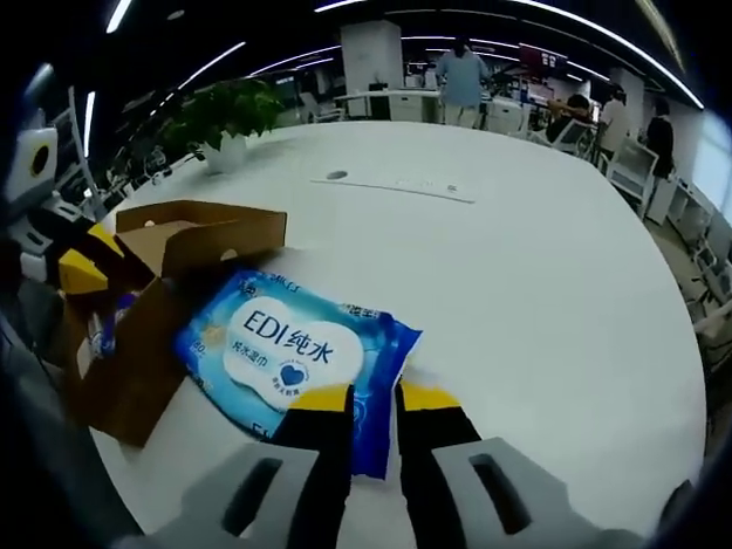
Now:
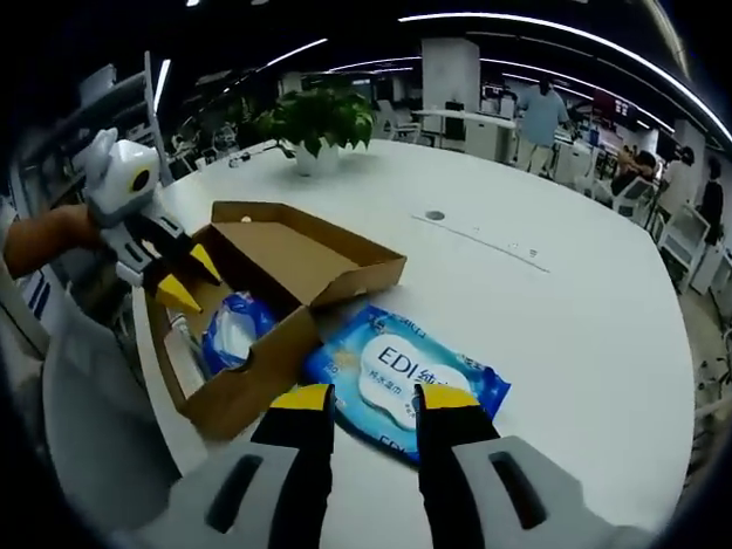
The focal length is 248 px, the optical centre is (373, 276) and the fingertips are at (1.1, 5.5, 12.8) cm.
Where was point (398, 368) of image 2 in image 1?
[265, 333]
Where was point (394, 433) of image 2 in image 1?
[265, 417]
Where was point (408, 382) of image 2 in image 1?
[276, 349]
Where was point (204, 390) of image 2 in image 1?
[84, 385]
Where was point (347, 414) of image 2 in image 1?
[215, 399]
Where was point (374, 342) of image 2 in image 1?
[242, 309]
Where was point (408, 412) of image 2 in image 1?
[276, 388]
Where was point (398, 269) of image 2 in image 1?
[279, 228]
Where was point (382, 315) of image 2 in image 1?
[251, 277]
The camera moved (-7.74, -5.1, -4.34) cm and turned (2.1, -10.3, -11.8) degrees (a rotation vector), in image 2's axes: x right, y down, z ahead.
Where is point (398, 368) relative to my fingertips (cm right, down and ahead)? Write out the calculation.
Same point in image 1: (265, 333)
Lens distortion: too large to triangulate
Depth by eye ≈ 21.6 cm
Right of the camera ≈ 2.3 cm
Down from the camera ≈ 8.4 cm
Offset = (right, down, depth) − fingertips = (2.3, 8.4, 21.6) − (1.1, 5.5, 12.8) = (1.2, 2.9, 8.8) cm
Between the fingers? no
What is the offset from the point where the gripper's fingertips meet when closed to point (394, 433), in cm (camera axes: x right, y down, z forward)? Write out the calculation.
Same point in image 1: (265, 417)
Lens distortion: too large to triangulate
Depth by eye ≈ 17.6 cm
Right of the camera ≈ 1.7 cm
Down from the camera ≈ 13.1 cm
Offset = (right, down, depth) − fingertips = (1.7, 13.1, 17.6) − (1.1, 5.5, 12.8) = (0.6, 7.6, 4.8) cm
Between the fingers? no
